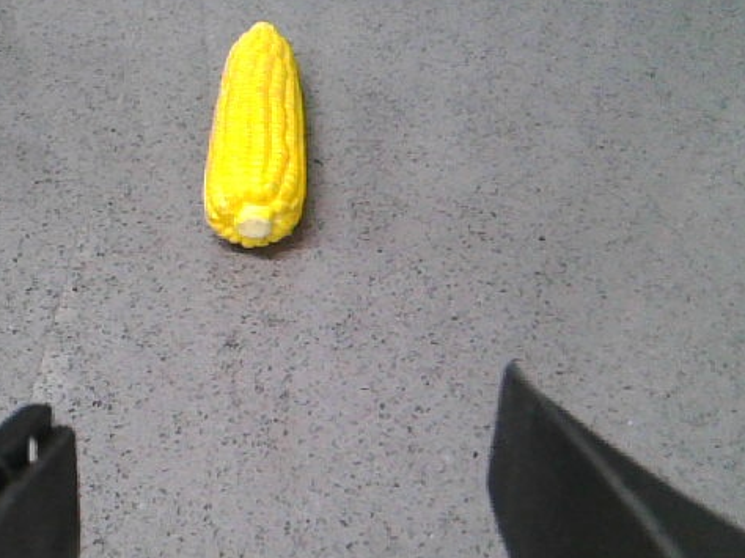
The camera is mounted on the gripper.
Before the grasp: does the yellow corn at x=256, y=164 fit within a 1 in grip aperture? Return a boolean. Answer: false
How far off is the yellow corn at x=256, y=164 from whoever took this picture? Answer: 36.9 cm
